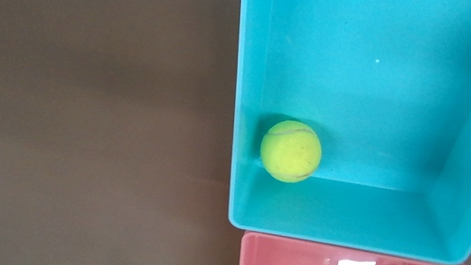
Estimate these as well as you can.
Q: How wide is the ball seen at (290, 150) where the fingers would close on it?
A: Maybe 0.064 meters.
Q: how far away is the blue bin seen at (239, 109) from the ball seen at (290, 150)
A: approx 0.085 meters
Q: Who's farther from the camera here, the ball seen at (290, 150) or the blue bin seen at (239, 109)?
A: The ball, it's more distant.
